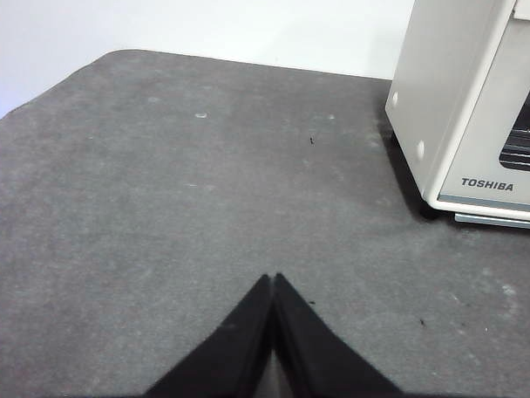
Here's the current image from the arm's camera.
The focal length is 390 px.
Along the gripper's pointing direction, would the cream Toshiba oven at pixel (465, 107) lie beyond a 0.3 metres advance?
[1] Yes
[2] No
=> [2]
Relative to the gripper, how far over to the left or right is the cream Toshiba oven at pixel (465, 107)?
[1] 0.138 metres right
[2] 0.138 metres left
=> [1]
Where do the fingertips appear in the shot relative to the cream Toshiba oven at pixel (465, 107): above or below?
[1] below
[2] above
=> [1]
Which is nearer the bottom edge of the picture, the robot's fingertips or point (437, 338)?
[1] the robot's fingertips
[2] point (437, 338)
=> [2]
